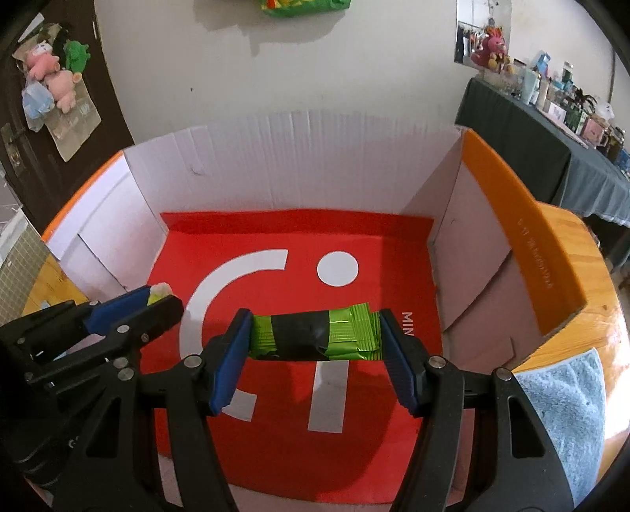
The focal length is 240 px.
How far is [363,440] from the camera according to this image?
107mm

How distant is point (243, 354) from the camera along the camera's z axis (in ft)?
0.316

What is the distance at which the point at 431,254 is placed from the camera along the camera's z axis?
0.608 feet

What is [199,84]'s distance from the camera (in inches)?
34.26

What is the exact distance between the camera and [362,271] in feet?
0.610

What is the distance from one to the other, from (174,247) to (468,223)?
25.5 cm

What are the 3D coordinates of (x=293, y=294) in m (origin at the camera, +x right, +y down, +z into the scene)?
(-0.015, 0.032, 0.180)

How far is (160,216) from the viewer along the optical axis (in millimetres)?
213

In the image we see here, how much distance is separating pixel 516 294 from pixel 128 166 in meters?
0.291

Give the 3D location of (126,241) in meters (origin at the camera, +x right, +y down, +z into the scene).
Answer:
(-0.171, -0.009, 0.176)

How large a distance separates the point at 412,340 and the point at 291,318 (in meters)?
0.054

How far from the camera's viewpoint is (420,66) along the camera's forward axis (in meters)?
0.740

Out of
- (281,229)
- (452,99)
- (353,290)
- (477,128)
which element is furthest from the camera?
(452,99)

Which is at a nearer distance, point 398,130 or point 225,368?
point 225,368

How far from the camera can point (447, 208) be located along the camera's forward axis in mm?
164

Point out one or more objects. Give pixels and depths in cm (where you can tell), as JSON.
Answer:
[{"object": "green-and-black snack packet", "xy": [315, 334], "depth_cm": 10.3}, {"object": "red floor", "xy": [299, 240], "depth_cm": 20.9}, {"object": "blue towel", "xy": [567, 410]}]

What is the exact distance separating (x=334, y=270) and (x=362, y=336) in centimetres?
9.0

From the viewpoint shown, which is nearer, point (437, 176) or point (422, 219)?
point (437, 176)
